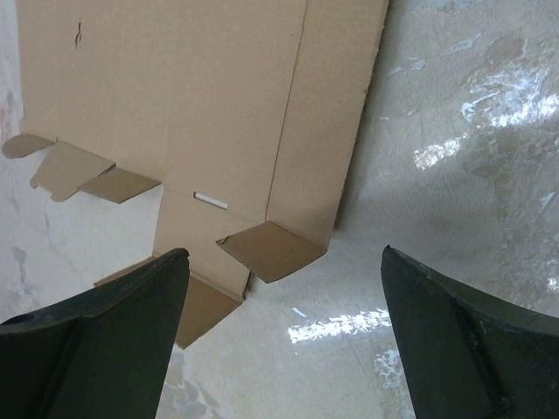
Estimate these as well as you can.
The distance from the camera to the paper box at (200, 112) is 22.5 centimeters.
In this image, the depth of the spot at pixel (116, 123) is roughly 26.9 centimeters.
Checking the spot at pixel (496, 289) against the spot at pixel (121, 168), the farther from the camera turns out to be the spot at pixel (121, 168).
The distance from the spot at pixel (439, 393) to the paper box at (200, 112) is 19.8 centimeters.
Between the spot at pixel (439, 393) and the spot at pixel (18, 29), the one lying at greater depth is the spot at pixel (18, 29).
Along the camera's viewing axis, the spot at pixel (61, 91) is 30.1 centimeters out.
